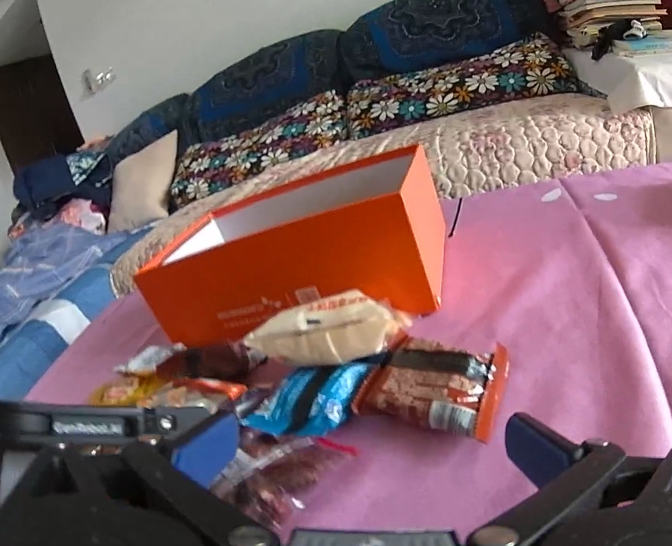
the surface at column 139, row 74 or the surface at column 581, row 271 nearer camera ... The surface at column 581, row 271.
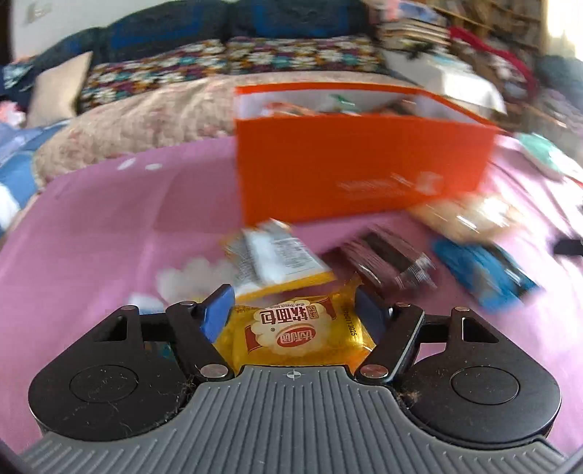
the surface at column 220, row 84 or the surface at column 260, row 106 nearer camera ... The surface at column 260, row 106.
